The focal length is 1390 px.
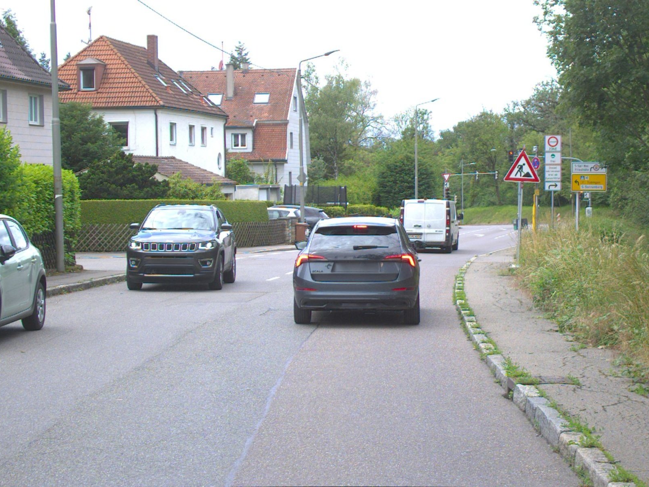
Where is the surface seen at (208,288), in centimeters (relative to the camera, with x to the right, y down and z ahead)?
(-231, 89, 2777)

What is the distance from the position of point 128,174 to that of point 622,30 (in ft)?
82.7

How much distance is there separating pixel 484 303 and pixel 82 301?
6850mm

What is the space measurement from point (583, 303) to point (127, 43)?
206 feet

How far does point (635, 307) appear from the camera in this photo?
555 inches

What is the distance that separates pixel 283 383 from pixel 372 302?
5003mm

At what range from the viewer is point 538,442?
976 cm

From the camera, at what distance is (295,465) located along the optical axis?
873cm

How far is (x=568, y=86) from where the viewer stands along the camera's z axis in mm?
37440

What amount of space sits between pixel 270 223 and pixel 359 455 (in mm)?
46469

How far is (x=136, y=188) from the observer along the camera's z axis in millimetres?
57021

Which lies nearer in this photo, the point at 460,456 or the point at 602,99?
the point at 460,456

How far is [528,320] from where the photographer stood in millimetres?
18860

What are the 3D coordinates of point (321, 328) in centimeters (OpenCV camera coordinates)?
(-5, 114, 1883)

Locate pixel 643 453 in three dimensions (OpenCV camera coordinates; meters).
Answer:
(1.99, 1.29, 8.63)

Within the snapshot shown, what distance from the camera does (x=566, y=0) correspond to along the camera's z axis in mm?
38904

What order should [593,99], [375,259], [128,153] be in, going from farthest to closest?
[128,153] → [593,99] → [375,259]

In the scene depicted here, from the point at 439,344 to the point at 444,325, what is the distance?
2.84 m

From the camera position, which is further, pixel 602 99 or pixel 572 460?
pixel 602 99

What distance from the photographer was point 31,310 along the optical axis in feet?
53.5

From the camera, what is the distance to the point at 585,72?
37.1m

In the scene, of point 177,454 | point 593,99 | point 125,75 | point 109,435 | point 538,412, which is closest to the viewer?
point 177,454

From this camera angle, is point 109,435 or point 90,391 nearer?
point 109,435
